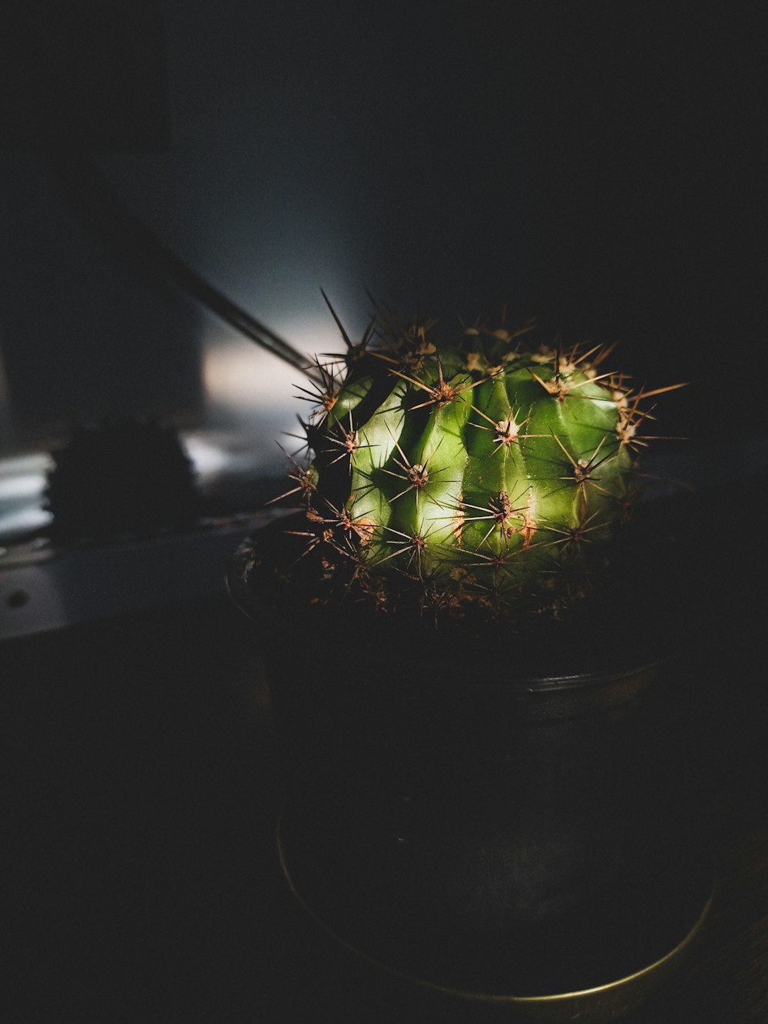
Quick one: is the cactus crown under 4 cm wide? Yes or no? -> No
What's the camera's distance to the cactus crown, in centimetres? Roughly is fine. -> 16 cm
